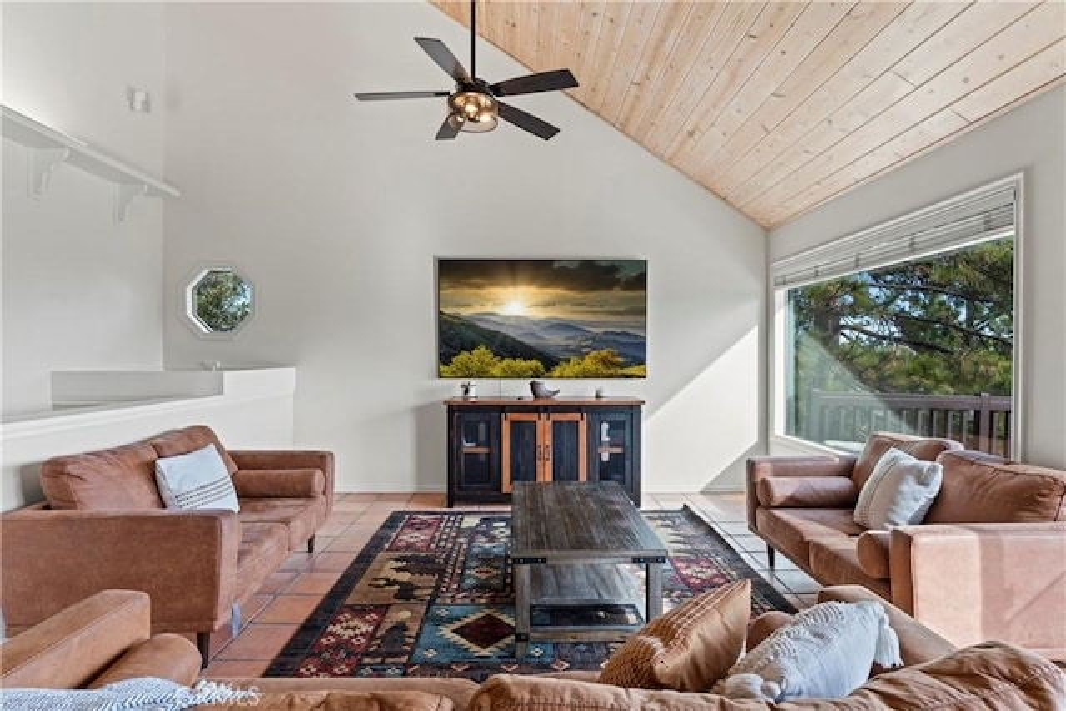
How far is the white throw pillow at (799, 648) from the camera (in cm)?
99.3
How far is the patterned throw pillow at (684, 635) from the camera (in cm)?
102.4
